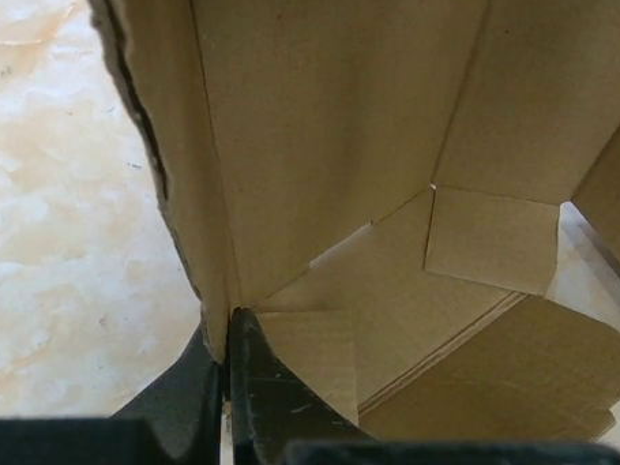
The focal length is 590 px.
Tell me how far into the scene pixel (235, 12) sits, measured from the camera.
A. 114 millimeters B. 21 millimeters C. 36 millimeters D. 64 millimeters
A
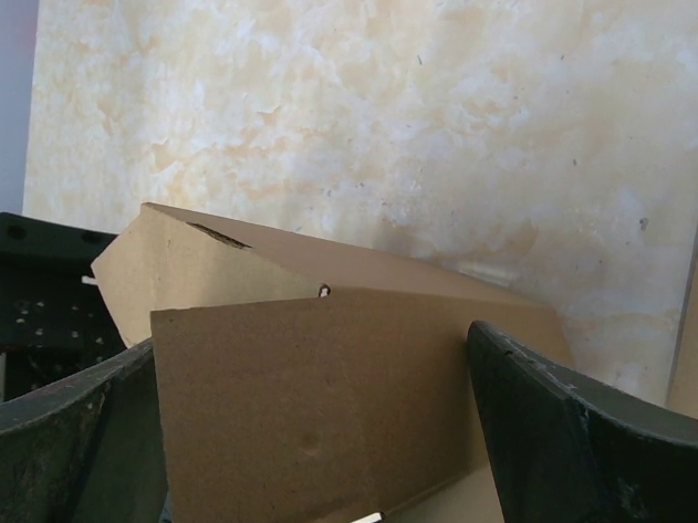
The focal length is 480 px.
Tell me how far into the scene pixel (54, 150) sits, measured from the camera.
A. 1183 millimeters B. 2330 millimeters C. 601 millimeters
C
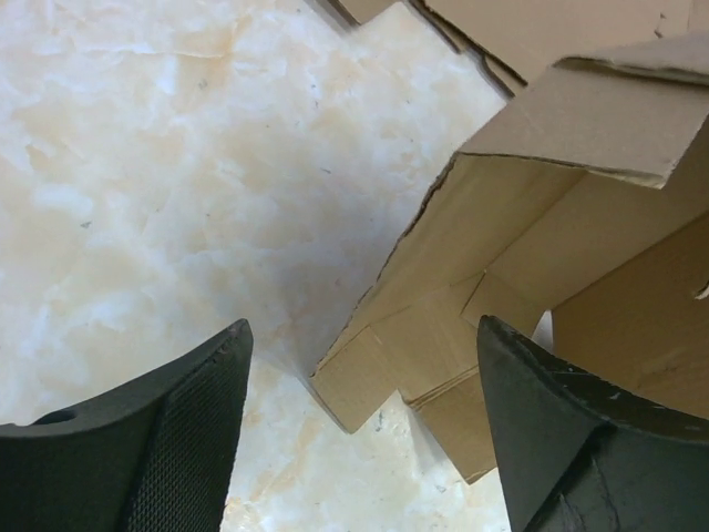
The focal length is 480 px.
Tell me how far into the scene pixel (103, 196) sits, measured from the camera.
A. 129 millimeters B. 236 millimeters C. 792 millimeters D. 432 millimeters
B
